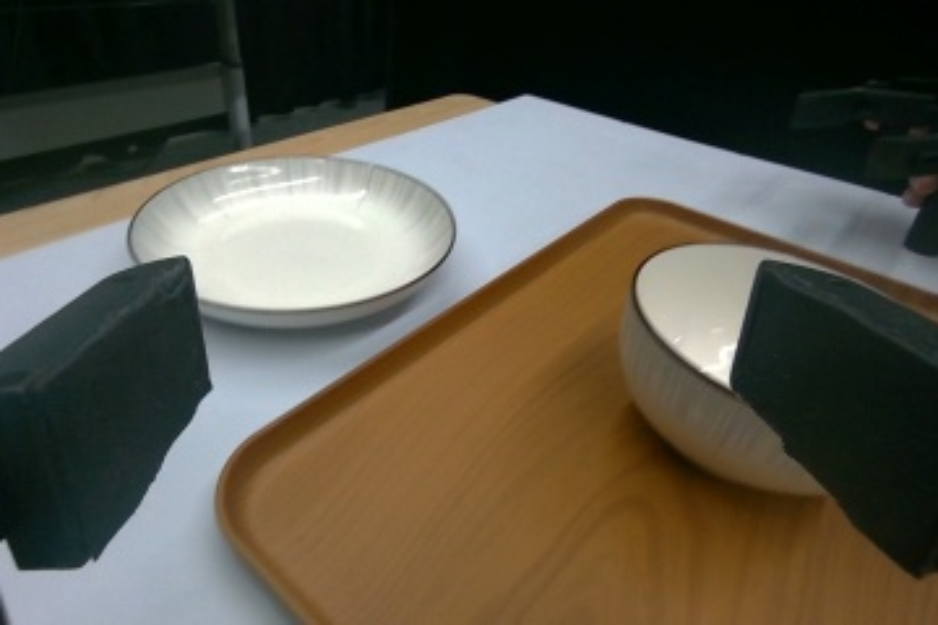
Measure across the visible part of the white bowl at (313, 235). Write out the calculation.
Physical size ≈ 17.3 cm
Edges: (128, 242), (454, 242)
Apparent size = 454 − 128 = 326 px
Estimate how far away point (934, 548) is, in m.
0.061
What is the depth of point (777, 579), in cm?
19.6
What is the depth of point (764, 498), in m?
0.223
